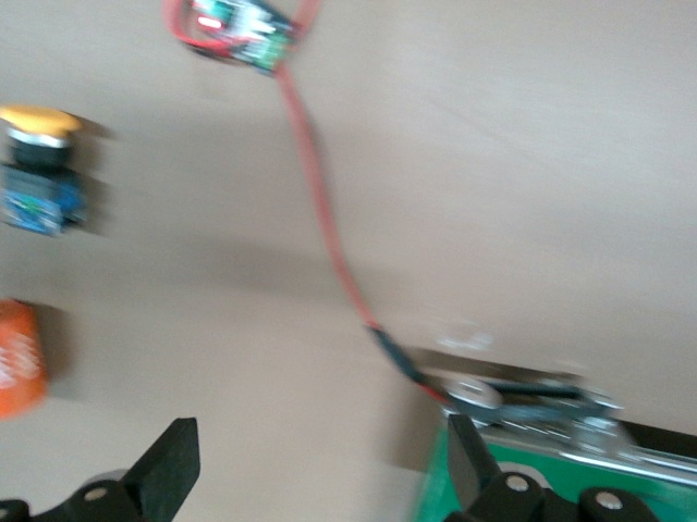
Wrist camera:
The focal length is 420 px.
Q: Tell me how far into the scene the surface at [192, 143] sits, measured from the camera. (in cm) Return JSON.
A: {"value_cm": 28.2}
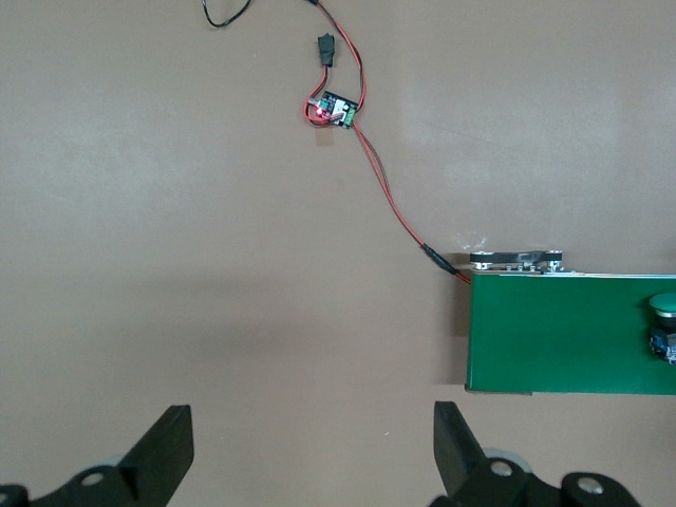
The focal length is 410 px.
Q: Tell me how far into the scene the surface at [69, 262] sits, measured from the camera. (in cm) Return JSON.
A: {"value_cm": 59.5}
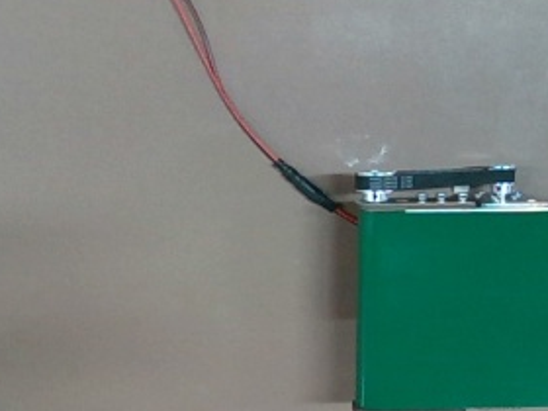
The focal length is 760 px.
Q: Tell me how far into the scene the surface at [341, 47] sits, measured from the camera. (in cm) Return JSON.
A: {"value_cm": 58.6}
